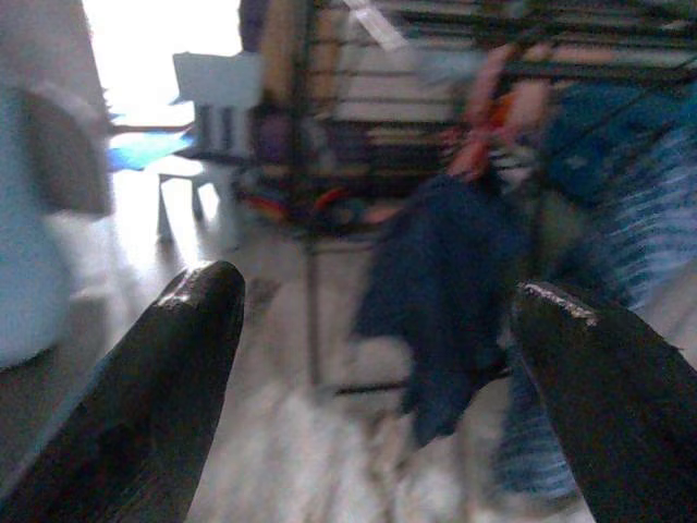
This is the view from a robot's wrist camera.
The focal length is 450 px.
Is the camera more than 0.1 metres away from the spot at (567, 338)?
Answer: no
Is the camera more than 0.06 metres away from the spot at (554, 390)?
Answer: yes
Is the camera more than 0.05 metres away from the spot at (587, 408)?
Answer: yes
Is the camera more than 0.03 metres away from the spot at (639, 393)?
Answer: yes
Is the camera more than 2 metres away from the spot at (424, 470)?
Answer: no
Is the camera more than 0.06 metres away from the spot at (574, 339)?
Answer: yes
